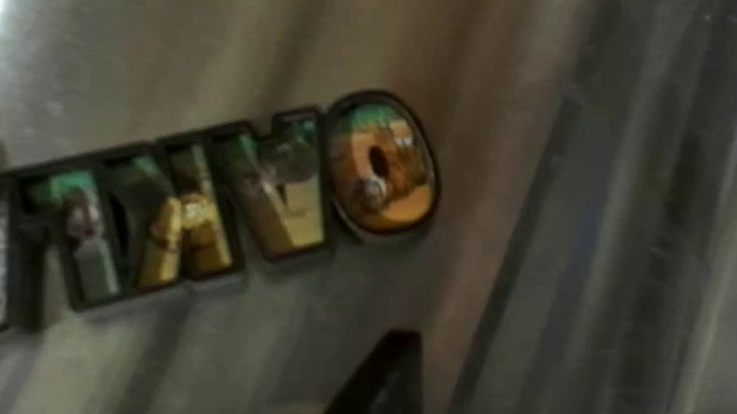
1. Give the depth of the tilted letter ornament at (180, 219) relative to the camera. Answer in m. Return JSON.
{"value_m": 0.175}
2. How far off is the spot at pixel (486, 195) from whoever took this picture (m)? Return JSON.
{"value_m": 0.188}
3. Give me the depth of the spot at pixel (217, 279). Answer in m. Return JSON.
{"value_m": 0.173}
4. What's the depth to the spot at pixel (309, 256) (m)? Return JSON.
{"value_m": 0.178}
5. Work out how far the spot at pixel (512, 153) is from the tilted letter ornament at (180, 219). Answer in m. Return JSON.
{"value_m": 0.083}
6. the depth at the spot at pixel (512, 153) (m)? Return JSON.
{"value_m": 0.193}
